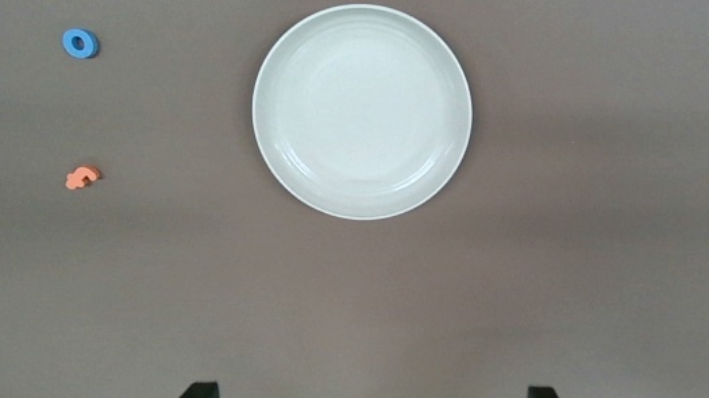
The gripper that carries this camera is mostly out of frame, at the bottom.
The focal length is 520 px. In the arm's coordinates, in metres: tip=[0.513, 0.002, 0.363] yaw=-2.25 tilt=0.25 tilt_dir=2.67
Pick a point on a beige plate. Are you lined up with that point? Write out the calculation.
Beige plate: at (362, 111)
Where the gripper would land: (376, 136)
Error right in the image ≈ -0.012 m
Error up in the image ≈ 0.025 m
Image right, in the arm's axes = (cos(yaw), sin(yaw)) = (cos(-2.25), sin(-2.25)) = (-0.628, -0.778)
Image up, in the arm's axes = (-sin(yaw), cos(yaw)) = (0.778, -0.628)
Move = error right * image right + error up * image up = -0.012 * (-0.628, -0.778) + 0.025 * (0.778, -0.628) = (0.027, -0.006) m
Target = tip + move = (0.513, 0.002) + (0.027, -0.006) = (0.540, -0.004) m
Distance to move = sqrt(0.027^2 + (-0.006)^2) = 0.028 m
Lined up (within 0.02 m)? 0.028 >= 0.02, so no
